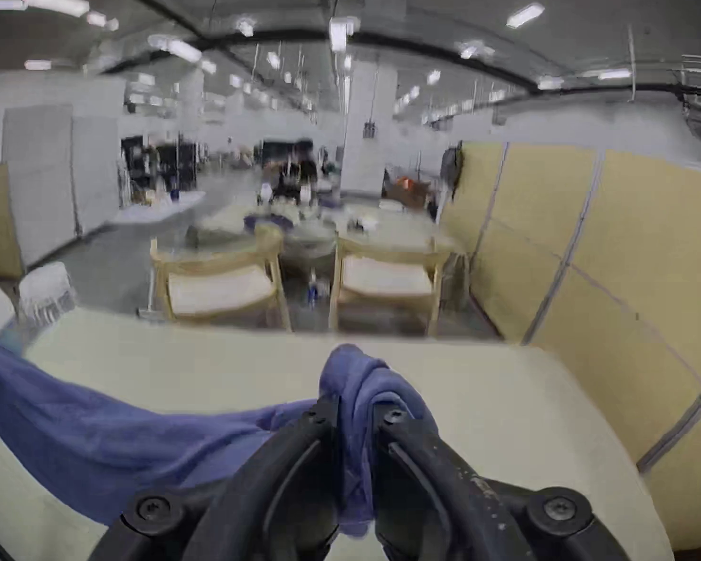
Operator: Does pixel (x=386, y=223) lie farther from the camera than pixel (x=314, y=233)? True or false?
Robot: true
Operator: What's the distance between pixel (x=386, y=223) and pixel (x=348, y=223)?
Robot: 0.46 meters
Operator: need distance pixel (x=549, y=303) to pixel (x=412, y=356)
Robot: 1.01 meters
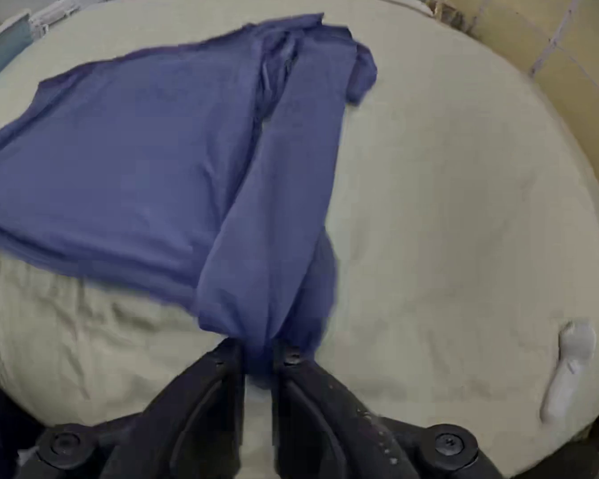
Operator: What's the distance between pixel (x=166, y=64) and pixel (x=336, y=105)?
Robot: 0.20 meters
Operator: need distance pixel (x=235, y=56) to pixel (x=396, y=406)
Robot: 0.36 meters
